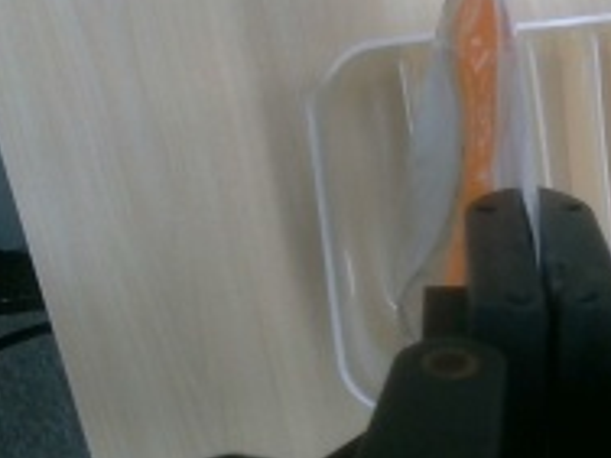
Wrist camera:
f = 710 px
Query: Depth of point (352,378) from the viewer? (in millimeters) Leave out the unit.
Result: 267
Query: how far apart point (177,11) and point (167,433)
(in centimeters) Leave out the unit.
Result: 20.6
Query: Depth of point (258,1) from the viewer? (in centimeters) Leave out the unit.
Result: 33.7
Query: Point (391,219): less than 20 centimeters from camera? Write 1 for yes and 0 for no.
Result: 0
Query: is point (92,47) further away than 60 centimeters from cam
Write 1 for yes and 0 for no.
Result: 0
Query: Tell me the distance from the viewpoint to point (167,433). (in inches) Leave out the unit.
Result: 14.9
